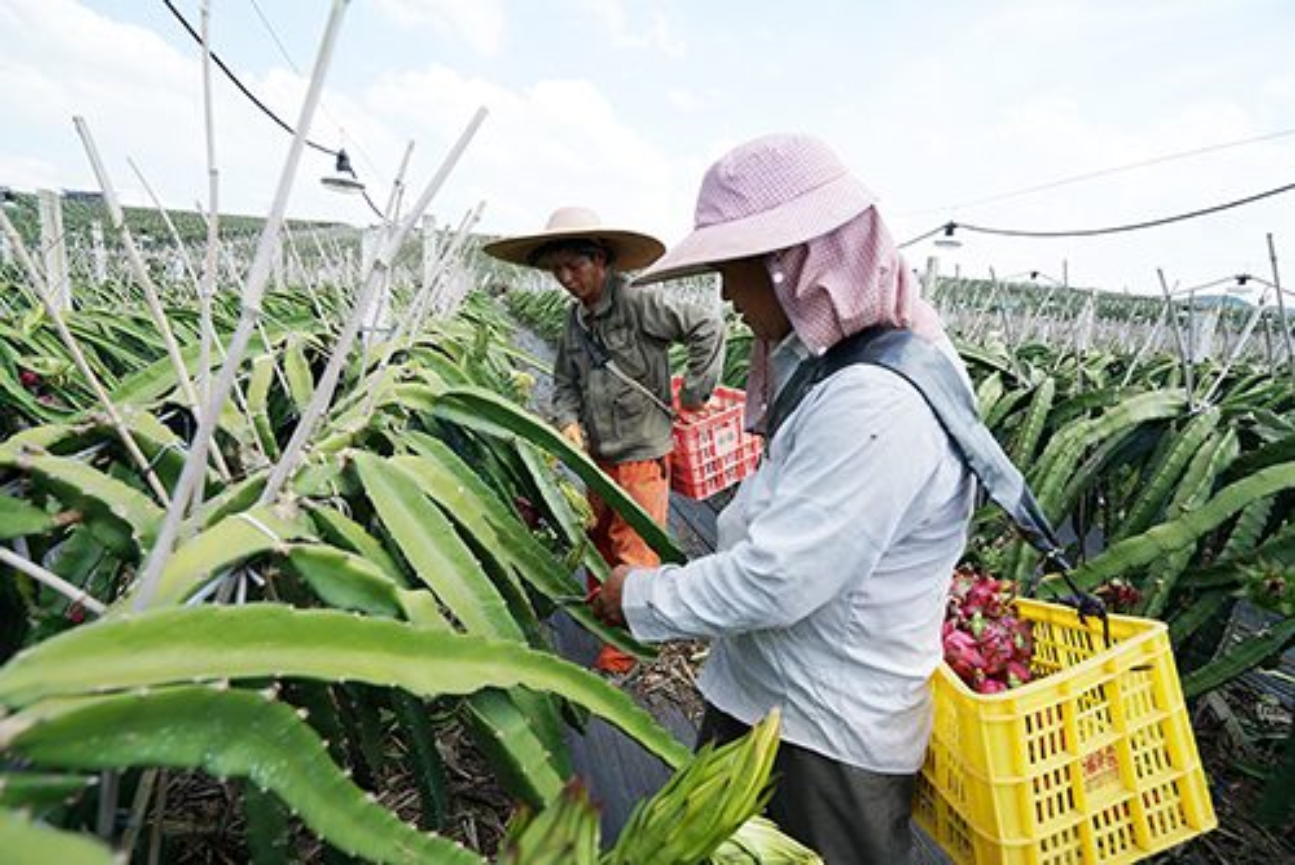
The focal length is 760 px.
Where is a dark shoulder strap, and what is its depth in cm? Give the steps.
Location: (944, 407)
Edges: (837, 343), (1068, 565)
Apparent size = sqrt((1068 - 837)^2 + (565 - 343)^2) = 320 px
Real size: about 45.1 cm
Distance = focal length * real size / apparent size = 760 * 45.1 / 320 = 107.1 cm
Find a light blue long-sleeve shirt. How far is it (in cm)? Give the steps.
Location: (830, 573)
Edges: (788, 739), (881, 371)
Apparent size = sqrt((881 - 788)^2 + (739 - 371)^2) = 380 px
Real size: about 55.2 cm
Distance = focal length * real size / apparent size = 760 * 55.2 / 380 = 110.4 cm
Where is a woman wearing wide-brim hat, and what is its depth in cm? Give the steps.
Location: (617, 369)
Edges: (586, 208), (633, 664)
Apparent size = sqrt((633 - 586)^2 + (664 - 208)^2) = 458 px
Real size: about 157.4 cm
Distance = focal length * real size / apparent size = 760 * 157.4 / 458 = 261.2 cm
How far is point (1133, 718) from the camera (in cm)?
117.2
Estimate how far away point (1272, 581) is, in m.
1.456
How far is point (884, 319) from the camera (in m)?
1.097
